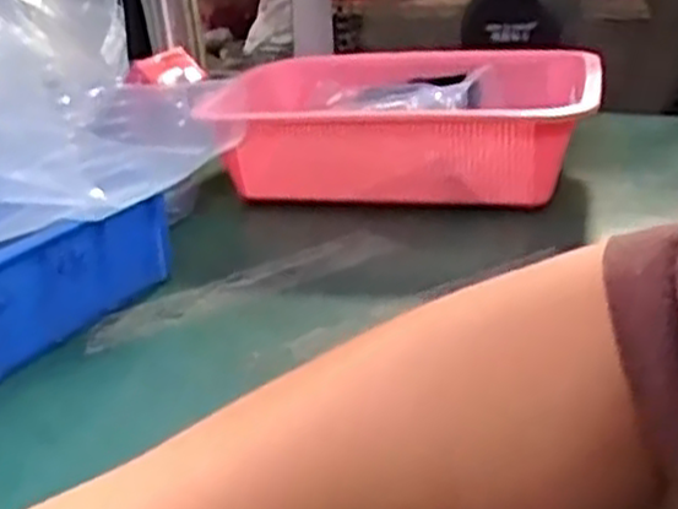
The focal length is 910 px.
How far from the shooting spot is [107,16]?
840mm

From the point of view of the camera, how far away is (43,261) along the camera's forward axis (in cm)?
50.1

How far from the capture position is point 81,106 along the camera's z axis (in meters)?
0.657

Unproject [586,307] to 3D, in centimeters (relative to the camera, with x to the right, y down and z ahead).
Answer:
(7.2, 1.5, 27.4)

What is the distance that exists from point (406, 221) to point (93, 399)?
0.301m

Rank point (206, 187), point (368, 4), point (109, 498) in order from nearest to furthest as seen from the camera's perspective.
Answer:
point (109, 498)
point (206, 187)
point (368, 4)

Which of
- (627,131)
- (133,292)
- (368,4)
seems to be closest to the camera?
(133,292)

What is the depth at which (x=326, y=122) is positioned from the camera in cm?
65.5

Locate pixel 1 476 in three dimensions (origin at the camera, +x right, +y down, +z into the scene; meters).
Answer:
(-0.150, 0.099, 0.397)

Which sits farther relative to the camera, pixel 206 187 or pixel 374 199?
pixel 206 187

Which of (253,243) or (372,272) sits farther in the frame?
(253,243)

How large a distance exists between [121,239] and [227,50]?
5.264ft

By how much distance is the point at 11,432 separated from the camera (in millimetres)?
429

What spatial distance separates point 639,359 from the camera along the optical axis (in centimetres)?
26.3

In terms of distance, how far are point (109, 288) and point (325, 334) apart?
0.141m

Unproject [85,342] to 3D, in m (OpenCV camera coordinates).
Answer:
(-0.147, 0.051, 0.517)

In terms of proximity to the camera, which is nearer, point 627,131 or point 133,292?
point 133,292

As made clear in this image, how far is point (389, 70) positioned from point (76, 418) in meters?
0.497

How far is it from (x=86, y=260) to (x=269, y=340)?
12.0 centimetres

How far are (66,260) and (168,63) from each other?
308mm

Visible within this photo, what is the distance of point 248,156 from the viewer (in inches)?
26.80

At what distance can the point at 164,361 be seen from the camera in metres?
0.490

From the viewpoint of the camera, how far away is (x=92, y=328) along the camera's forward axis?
20.92 inches
